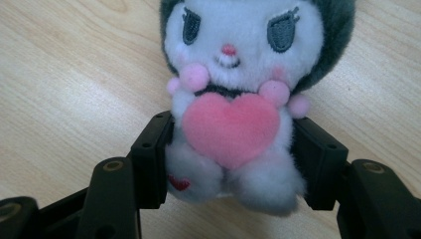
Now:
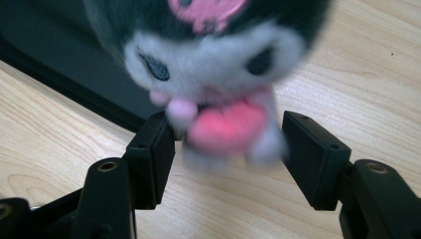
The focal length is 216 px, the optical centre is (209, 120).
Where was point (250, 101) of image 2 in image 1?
moved
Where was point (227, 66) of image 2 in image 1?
moved
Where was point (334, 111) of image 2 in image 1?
out of view
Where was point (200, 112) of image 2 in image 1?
moved
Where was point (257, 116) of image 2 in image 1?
moved
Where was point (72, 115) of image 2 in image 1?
out of view
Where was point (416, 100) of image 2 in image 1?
out of view
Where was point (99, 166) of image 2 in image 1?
on the gripper
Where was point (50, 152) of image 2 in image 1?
out of view
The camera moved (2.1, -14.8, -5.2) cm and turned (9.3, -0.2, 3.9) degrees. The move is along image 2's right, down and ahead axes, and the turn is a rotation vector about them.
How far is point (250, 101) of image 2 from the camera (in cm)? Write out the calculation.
In image 1: it moved, so can't triangulate
Depth by eye ≈ 8.5 cm
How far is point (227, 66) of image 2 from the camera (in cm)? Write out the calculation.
In image 1: it moved, so can't triangulate
Depth by eye ≈ 7.5 cm
